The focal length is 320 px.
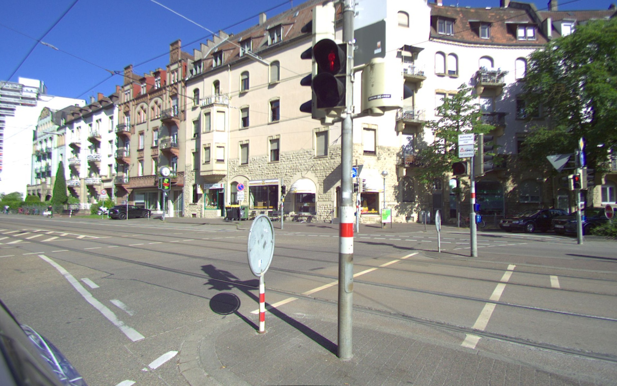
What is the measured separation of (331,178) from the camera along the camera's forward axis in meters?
24.7

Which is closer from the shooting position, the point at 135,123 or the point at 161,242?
the point at 161,242

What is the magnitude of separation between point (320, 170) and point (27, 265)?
64.0 ft

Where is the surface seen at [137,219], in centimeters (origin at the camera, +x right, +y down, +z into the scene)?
(-1923, 312, 3701)

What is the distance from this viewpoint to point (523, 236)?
16605 millimetres

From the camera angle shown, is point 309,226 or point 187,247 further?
point 309,226

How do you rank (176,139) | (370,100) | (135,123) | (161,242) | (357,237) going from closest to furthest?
(370,100) < (161,242) < (357,237) < (176,139) < (135,123)

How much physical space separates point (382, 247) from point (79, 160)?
58.7 meters

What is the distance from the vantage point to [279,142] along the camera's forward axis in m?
28.1

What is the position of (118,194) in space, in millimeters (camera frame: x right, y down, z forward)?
(-26143, 289, 45290)

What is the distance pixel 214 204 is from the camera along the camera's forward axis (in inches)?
1303

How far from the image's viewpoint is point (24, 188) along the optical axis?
73.4 meters

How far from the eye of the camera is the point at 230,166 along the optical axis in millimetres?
31577

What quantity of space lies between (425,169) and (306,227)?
11256mm

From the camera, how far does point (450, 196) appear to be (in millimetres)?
26672

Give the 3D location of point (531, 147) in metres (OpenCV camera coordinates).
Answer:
(16.08, -3.04, 22.68)

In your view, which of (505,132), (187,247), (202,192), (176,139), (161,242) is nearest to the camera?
(187,247)

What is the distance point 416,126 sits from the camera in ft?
85.1

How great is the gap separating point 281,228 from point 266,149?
33.1ft

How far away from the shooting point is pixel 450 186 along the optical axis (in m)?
26.8

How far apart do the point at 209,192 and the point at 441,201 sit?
22.9 metres

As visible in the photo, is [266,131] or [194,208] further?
[194,208]

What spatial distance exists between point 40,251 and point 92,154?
47.3 meters
